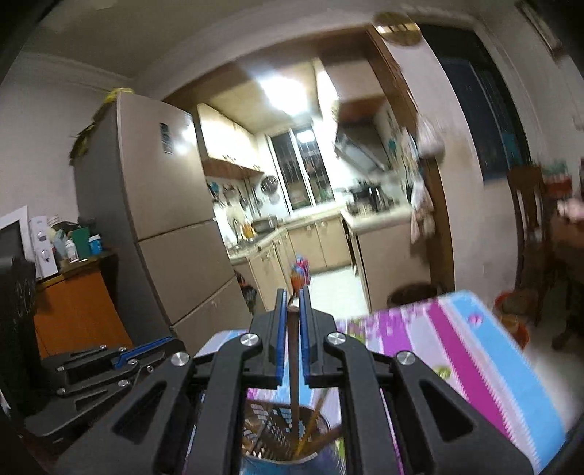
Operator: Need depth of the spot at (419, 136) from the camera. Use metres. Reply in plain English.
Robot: The spot at (419, 136) sits 1.03 meters from the camera.
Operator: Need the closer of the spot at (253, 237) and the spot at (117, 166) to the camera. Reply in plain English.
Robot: Looking at the spot at (253, 237) and the spot at (117, 166), the camera sits closer to the spot at (117, 166).
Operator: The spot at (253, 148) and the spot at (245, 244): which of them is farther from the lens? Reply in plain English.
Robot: Between the spot at (253, 148) and the spot at (245, 244), the one lying at greater depth is the spot at (253, 148).
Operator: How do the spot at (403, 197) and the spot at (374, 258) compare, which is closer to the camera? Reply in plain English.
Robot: Of the spot at (374, 258) and the spot at (403, 197), the one nearer the lens is the spot at (374, 258).
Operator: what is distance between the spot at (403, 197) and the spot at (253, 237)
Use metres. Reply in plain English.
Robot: The spot at (253, 237) lies at a distance from the spot at (403, 197) of about 1.86 meters.
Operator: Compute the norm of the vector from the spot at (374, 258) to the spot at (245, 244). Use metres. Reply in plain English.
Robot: The direct distance between the spot at (374, 258) and the spot at (245, 244) works out to 1.37 meters.
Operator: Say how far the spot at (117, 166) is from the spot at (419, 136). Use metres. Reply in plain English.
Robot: The distance separating the spot at (117, 166) and the spot at (419, 136) is roughly 1.51 meters.
